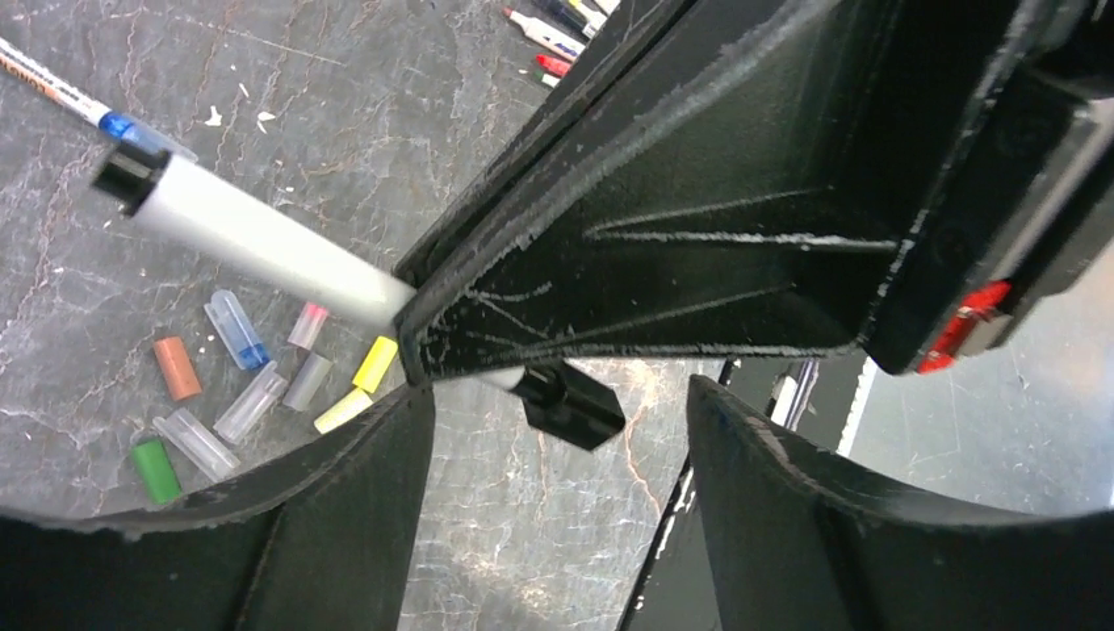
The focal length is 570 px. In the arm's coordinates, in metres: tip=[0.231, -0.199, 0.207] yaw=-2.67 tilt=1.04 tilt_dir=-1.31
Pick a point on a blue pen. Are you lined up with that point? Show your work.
Blue pen: pixel (113, 124)
Where the gripper would land if it went straight down: (558, 388)
Offset right in the picture ≈ -0.170 m
Offset up in the picture ≈ 0.131 m
Picture right, in the arm's axes = (cos(yaw), sin(yaw)) = (cos(-2.67), sin(-2.67)) = (-0.891, -0.454)
Picture up, in the arm's axes = (-sin(yaw), cos(yaw)) = (0.454, -0.891)
Move = offset right * picture right + offset up * picture up = -0.170 * (-0.891, -0.454) + 0.131 * (0.454, -0.891) = (0.211, -0.040) m
Target = tip + move = (0.231, -0.199) + (0.211, -0.040) = (0.442, -0.239) m
Distance to move = sqrt(0.211^2 + (-0.040)^2) = 0.215 m
Lined up (within 0.02 m)? 0.215 >= 0.02, so no
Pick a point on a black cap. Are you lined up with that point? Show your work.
Black cap: pixel (129, 176)
Where the gripper would land if it went straight down: (558, 388)
Offset right in the picture ≈ -0.078 m
Offset up in the picture ≈ 0.027 m
Picture right, in the arm's axes = (cos(yaw), sin(yaw)) = (cos(-2.67), sin(-2.67)) = (-0.891, -0.454)
Picture up, in the arm's axes = (-sin(yaw), cos(yaw)) = (0.454, -0.891)
Move = offset right * picture right + offset up * picture up = -0.078 * (-0.891, -0.454) + 0.027 * (0.454, -0.891) = (0.082, 0.011) m
Target = tip + move = (0.231, -0.199) + (0.082, 0.011) = (0.313, -0.188) m
Distance to move = sqrt(0.082^2 + 0.011^2) = 0.083 m
Lined up (within 0.02 m)? 0.083 >= 0.02, so no
